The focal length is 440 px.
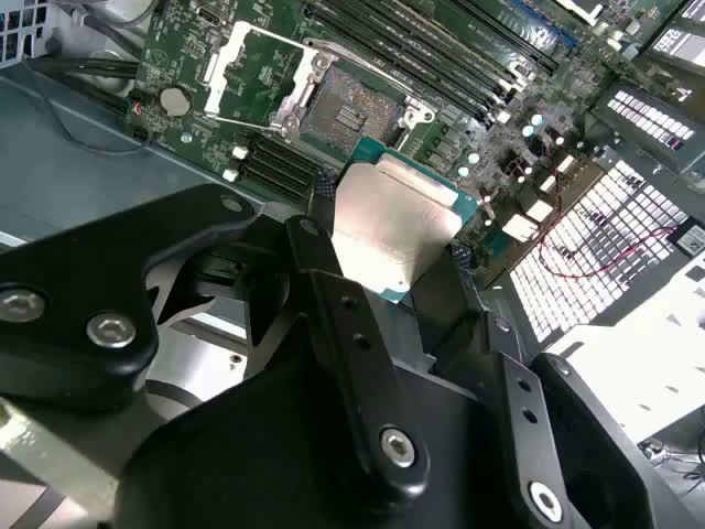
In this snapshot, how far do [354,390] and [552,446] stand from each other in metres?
0.041

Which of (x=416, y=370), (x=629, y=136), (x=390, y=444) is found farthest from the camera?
(x=629, y=136)

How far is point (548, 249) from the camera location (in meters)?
0.315

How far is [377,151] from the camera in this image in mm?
137

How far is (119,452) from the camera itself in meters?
0.058

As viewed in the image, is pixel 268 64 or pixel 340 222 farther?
pixel 268 64

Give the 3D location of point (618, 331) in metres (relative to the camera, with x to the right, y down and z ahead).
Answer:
(0.141, 0.036, 0.228)

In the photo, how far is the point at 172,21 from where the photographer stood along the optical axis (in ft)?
0.916

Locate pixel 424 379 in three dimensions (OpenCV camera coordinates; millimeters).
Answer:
(15, 24, 88)

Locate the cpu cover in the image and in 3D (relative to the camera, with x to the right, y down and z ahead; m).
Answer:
(248, 72), at (-0.070, -0.129, 0.296)

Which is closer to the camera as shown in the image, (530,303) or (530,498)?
(530,498)

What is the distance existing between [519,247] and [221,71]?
247 millimetres

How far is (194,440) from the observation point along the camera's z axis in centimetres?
5.6

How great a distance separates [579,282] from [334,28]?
224 millimetres

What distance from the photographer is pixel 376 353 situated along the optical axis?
7.7 centimetres

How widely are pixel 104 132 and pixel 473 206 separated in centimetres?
28.1

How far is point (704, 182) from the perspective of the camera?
0.216 m

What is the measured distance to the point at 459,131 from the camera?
31.5 centimetres
